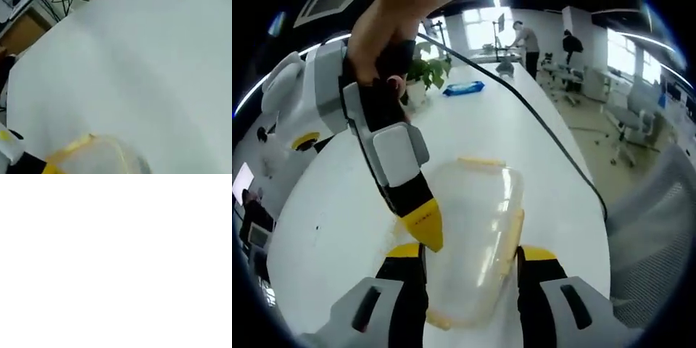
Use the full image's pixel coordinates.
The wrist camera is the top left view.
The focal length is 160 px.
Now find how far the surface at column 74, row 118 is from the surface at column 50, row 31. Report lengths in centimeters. 38.2 centimeters
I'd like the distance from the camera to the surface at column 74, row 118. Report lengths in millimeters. 249 millimeters
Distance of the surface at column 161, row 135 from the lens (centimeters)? 18.0 centimeters
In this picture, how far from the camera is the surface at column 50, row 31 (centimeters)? 49.7 centimeters
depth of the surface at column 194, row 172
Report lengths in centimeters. 14.1 centimeters
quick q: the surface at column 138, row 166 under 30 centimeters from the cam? yes
